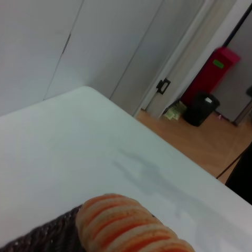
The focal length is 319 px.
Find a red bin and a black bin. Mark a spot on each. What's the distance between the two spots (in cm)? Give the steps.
Red bin: pixel (210, 73), depth ≈ 262.1 cm
Black bin: pixel (202, 107), depth ≈ 255.0 cm
Gap in the image plane ≈ 29.9 cm
Depth gap = 262.1 - 255.0 = 7.1 cm
Straight-line distance = √(gap in the image plane² + depth gap²) = √(29.9² + 7.1²) = 30.7 cm
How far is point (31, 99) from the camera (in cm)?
68.3
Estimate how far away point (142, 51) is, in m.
1.13
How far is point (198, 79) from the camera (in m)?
2.68
